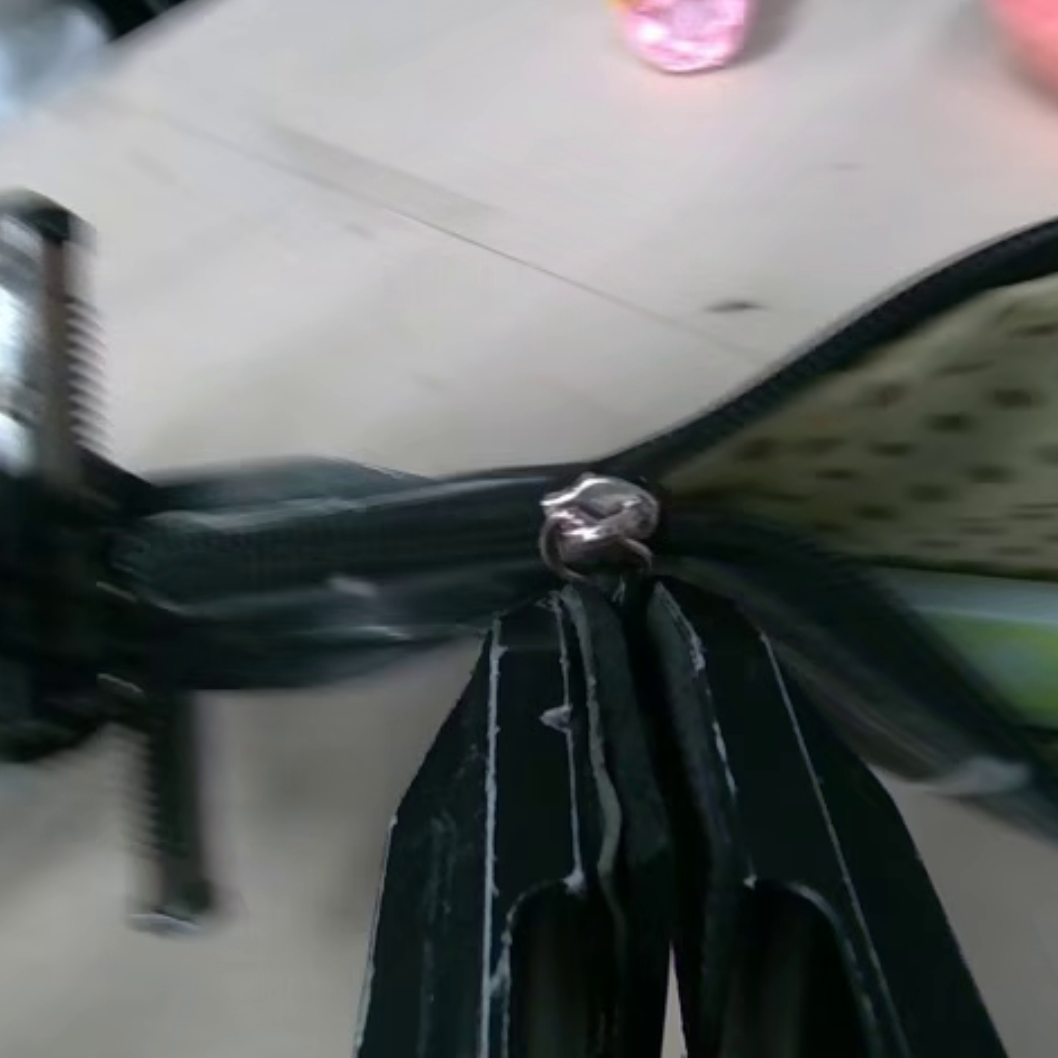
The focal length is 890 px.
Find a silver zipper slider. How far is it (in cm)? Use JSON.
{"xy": [600, 520], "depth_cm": 9.3}
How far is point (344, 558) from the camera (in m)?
0.10
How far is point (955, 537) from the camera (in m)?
0.09
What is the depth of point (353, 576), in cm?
10.1
